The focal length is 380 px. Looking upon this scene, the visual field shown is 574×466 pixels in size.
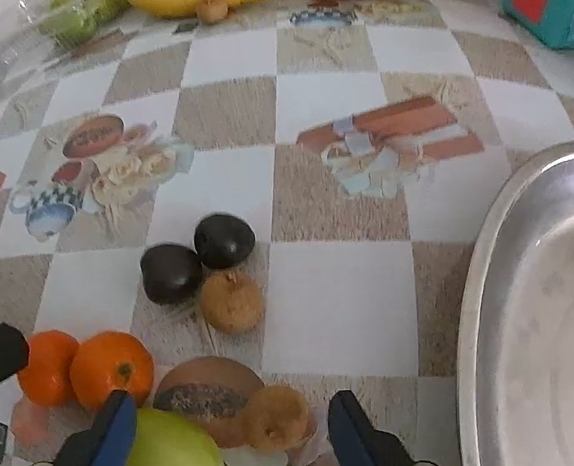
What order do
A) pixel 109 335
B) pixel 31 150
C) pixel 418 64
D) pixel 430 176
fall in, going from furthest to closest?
pixel 31 150
pixel 418 64
pixel 430 176
pixel 109 335

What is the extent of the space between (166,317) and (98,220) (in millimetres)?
80

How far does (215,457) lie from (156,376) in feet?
0.175

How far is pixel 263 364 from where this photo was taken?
0.153 metres

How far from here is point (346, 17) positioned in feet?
0.872

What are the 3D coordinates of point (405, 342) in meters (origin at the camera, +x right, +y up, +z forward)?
(0.051, -0.044, 0.150)

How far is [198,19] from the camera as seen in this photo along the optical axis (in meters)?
0.295

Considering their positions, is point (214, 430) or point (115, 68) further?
point (115, 68)

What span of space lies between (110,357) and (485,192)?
192 millimetres

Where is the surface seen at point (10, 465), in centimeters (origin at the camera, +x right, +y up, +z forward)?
(-14.6, -12.0, 13.5)

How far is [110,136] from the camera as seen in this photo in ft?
0.780

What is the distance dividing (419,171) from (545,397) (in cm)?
12.5

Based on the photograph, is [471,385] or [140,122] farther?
[140,122]

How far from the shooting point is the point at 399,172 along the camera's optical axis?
190 millimetres

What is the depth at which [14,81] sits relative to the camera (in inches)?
12.78

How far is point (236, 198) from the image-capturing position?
0.195 m

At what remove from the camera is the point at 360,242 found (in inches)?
6.87

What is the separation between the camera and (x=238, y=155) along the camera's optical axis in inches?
8.24

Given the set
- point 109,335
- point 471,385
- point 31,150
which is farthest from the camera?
point 31,150

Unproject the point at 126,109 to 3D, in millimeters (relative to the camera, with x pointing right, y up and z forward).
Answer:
(-111, 94, 249)

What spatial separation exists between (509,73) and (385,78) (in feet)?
0.317

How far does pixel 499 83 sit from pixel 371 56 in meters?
0.089
